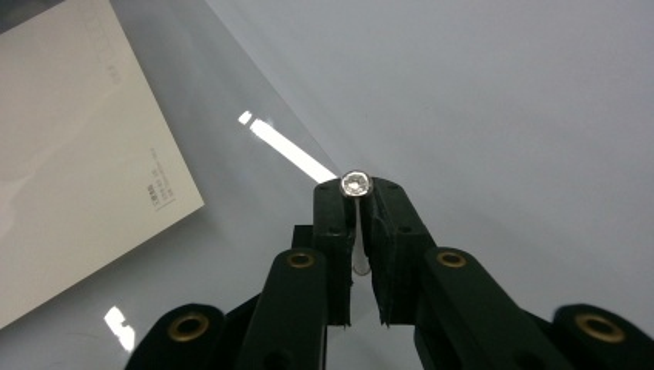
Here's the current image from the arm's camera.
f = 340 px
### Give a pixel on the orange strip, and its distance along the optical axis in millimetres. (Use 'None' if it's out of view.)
None

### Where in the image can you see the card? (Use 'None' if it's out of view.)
(x=76, y=178)

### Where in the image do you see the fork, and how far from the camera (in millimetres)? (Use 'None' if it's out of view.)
None

